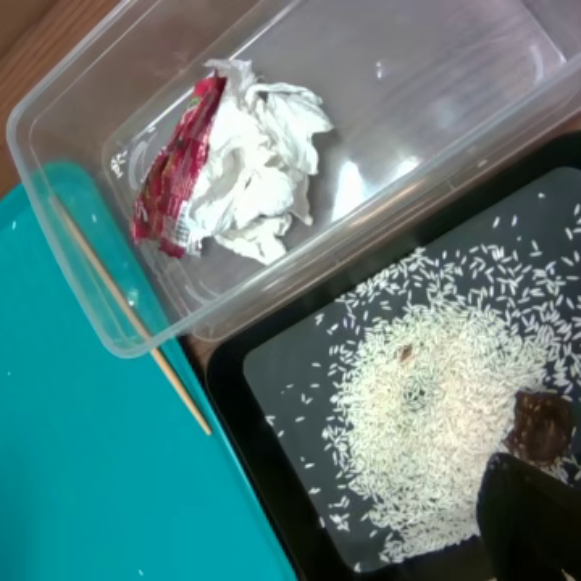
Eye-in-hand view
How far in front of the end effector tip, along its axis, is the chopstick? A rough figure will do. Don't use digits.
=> Twenty-five centimetres
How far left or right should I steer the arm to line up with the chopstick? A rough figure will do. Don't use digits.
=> Left: eleven centimetres
